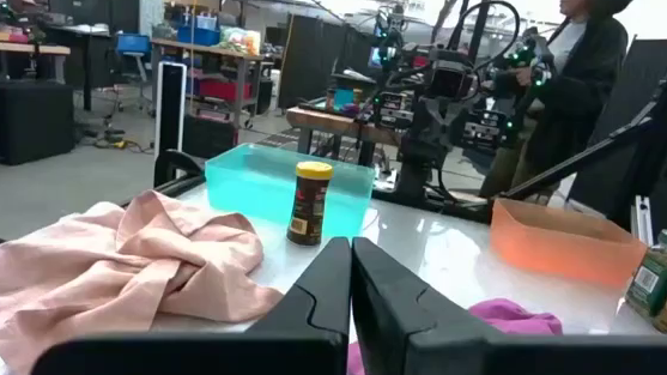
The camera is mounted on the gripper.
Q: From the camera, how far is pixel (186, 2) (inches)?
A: Approx. 176.6 in
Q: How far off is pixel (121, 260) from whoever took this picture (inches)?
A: Approx. 14.2 in
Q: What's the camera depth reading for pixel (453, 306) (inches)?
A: Approx. 2.6 in
